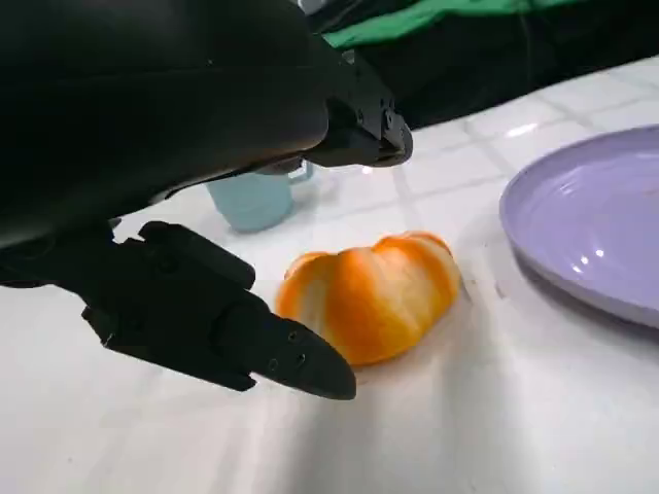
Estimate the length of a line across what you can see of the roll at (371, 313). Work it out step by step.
Actual size ≈ 5.7 cm
Edge pixels: (357, 247), (382, 362)
Apparent size = √((382 - 357)² + (362 - 247)²) = 118 px
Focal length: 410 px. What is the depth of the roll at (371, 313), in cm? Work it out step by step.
Depth = focal length · actual size / apparent size = 410 · 5.7 / 118 = 19.8 cm
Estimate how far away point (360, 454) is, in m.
0.170
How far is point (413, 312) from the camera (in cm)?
19.6
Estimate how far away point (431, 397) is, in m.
0.183
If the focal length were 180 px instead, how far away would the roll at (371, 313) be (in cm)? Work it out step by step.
Depth = focal length · actual size / apparent size = 180 · 5.7 / 118 = 8.7 cm
